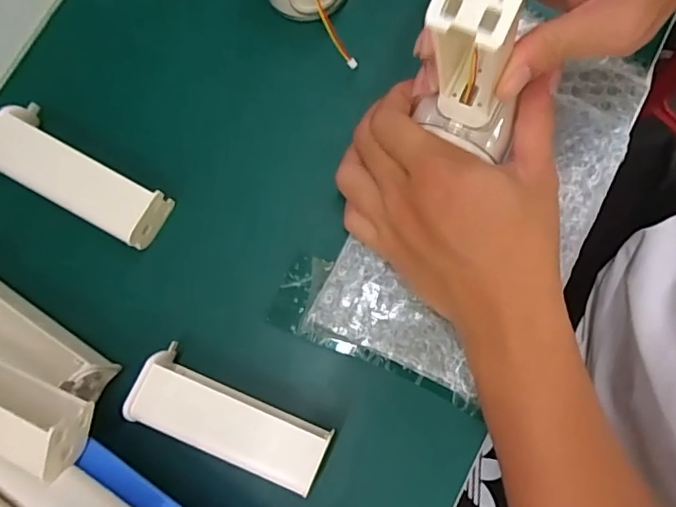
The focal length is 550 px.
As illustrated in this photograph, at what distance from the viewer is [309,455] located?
0.909 feet

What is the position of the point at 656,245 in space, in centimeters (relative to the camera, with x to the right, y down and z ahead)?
(21.5, -0.5, 35.5)

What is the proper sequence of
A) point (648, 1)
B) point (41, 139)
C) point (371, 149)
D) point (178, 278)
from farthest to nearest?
1. point (178, 278)
2. point (41, 139)
3. point (371, 149)
4. point (648, 1)

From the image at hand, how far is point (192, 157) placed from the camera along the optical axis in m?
0.377

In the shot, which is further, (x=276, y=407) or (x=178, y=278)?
(x=178, y=278)

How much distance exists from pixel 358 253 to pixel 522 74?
0.131 metres

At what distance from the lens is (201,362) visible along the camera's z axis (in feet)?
1.035

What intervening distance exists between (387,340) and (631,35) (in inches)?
7.54

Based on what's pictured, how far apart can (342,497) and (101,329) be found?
0.165 m

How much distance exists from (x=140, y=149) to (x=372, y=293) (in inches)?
7.38

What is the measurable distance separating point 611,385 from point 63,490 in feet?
1.096

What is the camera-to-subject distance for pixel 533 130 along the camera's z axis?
26.9 centimetres

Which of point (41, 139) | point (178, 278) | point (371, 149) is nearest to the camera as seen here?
point (371, 149)

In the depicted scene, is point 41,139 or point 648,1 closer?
point 648,1

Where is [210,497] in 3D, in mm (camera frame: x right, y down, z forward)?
(-64, 122, 281)

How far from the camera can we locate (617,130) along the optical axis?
310mm

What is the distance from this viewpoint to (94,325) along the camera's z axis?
0.323 metres

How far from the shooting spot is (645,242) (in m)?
0.369

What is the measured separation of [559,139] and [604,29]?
0.089 metres

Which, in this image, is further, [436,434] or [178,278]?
[178,278]

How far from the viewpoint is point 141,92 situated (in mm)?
384

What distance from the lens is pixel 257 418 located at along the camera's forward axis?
281mm

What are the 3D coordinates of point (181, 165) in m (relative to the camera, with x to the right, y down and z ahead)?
(-0.104, -0.059, 0.376)
